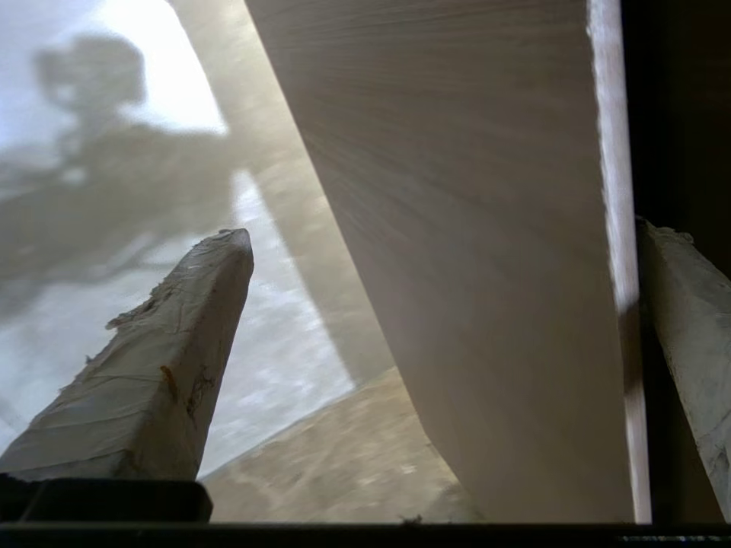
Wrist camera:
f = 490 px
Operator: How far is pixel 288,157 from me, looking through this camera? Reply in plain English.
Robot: It's 40.9 cm away.
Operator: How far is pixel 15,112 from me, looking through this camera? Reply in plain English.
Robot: It's 34.8 cm away.
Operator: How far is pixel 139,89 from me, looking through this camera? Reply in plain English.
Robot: It's 36.0 cm away.
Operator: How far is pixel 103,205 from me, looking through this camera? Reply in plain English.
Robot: It's 38.7 cm away.
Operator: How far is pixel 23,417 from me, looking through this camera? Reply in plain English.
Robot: It's 44.4 cm away.
